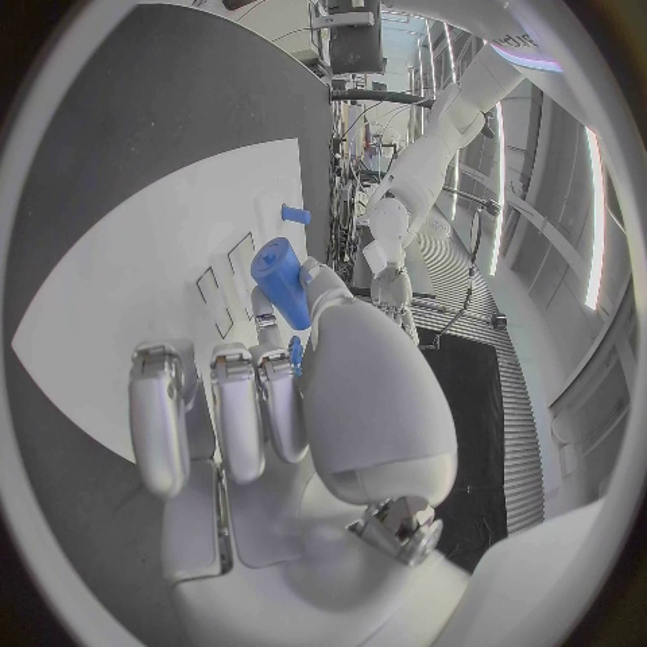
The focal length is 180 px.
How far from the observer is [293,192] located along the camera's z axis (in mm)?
279

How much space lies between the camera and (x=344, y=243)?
766mm

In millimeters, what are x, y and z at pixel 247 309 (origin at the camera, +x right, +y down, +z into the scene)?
(-81, -13, 204)

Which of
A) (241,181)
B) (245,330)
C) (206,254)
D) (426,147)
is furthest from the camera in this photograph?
(426,147)

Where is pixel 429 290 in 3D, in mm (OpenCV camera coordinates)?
(461, -106, 655)

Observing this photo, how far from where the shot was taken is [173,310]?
4.33 inches

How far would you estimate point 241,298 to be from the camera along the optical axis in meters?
0.190

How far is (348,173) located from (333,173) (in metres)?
0.198

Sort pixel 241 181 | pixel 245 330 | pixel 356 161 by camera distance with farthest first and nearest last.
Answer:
1. pixel 356 161
2. pixel 245 330
3. pixel 241 181

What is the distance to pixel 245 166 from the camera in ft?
0.528

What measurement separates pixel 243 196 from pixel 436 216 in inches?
148.45

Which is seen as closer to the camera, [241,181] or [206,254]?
[206,254]

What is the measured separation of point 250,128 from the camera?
156mm

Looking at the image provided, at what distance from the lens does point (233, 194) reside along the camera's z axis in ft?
0.499

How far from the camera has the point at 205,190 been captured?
120mm

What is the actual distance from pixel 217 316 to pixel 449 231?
3.479 meters

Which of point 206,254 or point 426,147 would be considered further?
point 426,147

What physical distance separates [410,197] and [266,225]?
0.283 meters

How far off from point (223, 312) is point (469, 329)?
62.80 inches

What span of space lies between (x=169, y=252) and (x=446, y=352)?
1.389 m

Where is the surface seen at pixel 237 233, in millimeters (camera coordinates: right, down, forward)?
(-81, -74, 169)

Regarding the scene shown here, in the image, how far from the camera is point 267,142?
190 mm

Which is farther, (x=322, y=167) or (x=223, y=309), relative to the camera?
(x=322, y=167)
